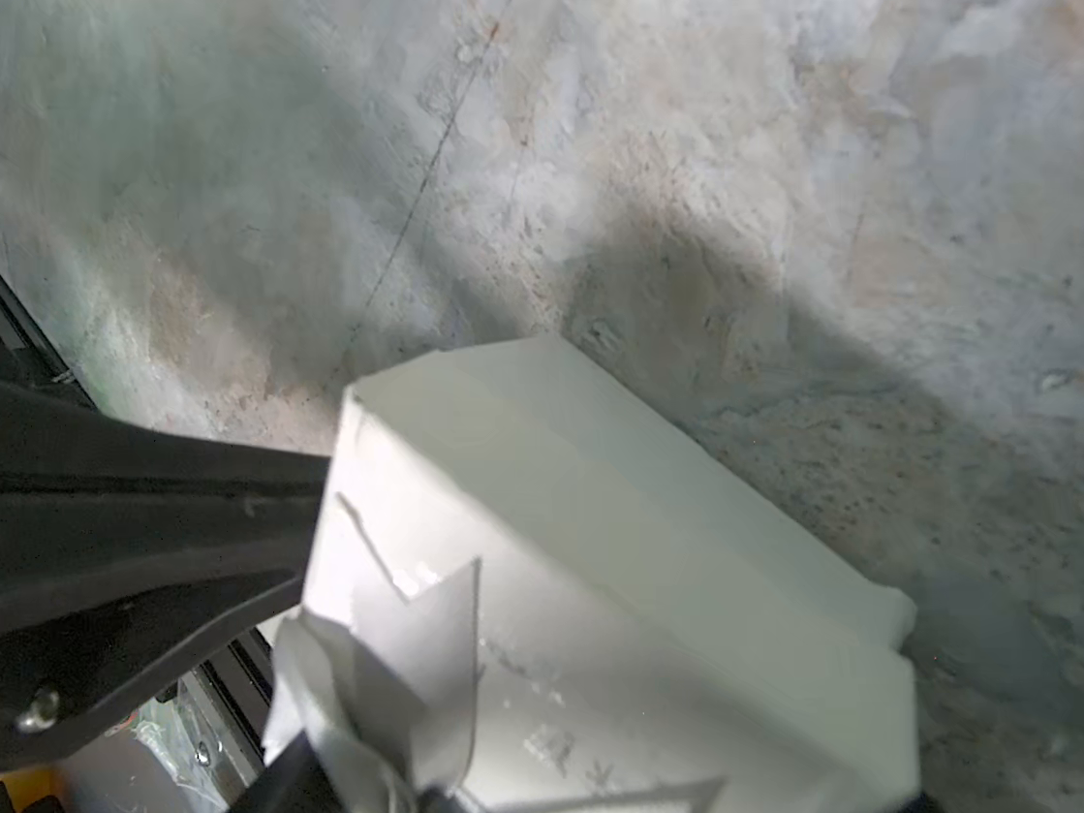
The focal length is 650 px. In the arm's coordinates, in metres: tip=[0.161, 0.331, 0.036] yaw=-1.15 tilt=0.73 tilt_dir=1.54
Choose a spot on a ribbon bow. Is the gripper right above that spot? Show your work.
Ribbon bow: at (421, 805)
Spot straight below the gripper: (567, 757)
Error right in the image ≈ -0.008 m
Error up in the image ≈ 0.001 m
Image right, in the arm's axes = (cos(yaw), sin(yaw)) = (cos(-1.15), sin(-1.15)) = (0.408, -0.913)
Image up, in the arm's axes = (-sin(yaw), cos(yaw)) = (0.913, 0.408)
Move = error right * image right + error up * image up = -0.008 * (0.408, -0.913) + 0.001 * (0.913, 0.408) = (-0.002, 0.008) m
New position = tip + move = (0.161, 0.331) + (-0.002, 0.008) = (0.159, 0.339) m
Length of the move = sqrt((-0.002)^2 + 0.008^2) = 0.008 m
Lined up (within 0.02 m)? 0.008 < 0.02, so yes
